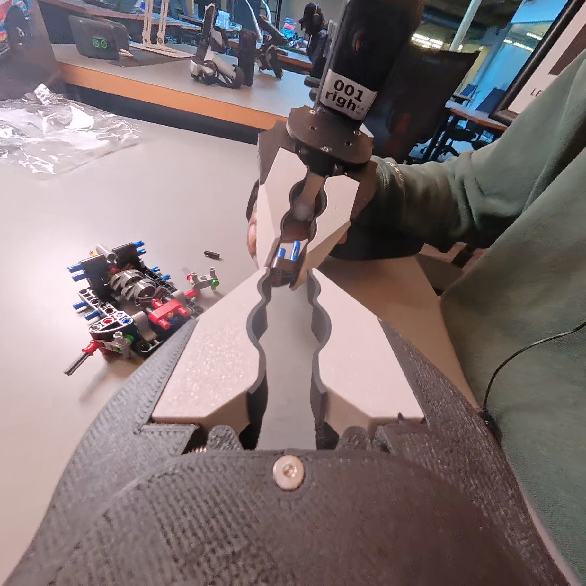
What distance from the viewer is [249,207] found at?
0.291 metres

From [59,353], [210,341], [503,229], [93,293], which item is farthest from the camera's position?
[503,229]

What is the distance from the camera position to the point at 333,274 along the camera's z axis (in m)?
0.305

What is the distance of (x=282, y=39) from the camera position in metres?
0.997

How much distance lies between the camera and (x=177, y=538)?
41mm

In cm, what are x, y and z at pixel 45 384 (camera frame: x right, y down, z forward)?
(-15.6, 5.8, 16.2)

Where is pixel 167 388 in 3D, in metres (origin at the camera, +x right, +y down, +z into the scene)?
(-0.034, 0.026, 0.070)

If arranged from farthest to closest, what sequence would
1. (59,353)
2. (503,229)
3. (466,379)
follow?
1. (503,229)
2. (466,379)
3. (59,353)

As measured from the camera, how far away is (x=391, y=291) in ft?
1.000

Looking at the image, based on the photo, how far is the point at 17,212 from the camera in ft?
0.882

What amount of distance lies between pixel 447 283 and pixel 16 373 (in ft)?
1.635

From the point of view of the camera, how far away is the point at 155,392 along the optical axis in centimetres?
6.9

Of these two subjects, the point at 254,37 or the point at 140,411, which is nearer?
the point at 140,411

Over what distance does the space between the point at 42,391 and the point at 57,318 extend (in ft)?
0.196

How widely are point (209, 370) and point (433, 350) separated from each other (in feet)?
0.790

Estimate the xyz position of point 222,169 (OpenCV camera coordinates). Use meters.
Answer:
(-0.121, -0.213, 0.450)

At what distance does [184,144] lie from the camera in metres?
0.500

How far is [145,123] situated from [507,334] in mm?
691

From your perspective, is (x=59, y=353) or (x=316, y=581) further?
(x=59, y=353)

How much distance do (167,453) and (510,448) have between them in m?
0.235

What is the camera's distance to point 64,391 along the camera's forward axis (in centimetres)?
16.1

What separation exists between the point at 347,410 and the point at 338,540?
0.027 m

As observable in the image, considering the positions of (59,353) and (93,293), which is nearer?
(59,353)
